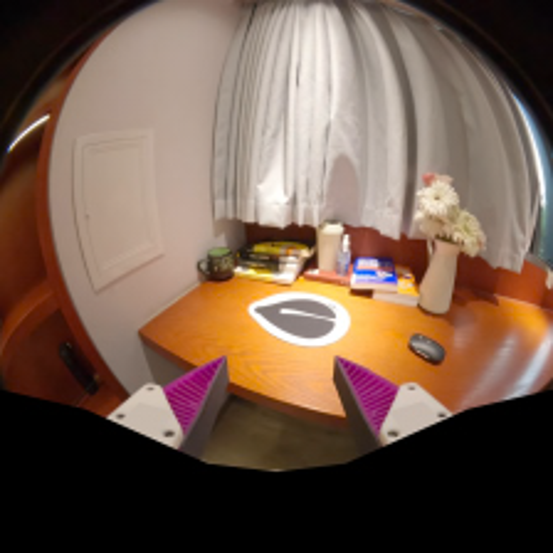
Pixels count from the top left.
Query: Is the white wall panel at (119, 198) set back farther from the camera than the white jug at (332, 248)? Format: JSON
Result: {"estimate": false}
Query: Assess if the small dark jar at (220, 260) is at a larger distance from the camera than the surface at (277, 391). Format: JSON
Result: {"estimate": true}
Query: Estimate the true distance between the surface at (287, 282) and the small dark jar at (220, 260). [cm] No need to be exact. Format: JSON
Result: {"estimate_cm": 23}
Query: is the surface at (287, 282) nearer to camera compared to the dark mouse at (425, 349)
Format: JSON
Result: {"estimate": false}
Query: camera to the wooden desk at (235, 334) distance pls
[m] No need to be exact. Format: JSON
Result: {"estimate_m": 0.49}
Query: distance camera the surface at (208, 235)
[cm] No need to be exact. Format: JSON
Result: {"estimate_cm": 72}
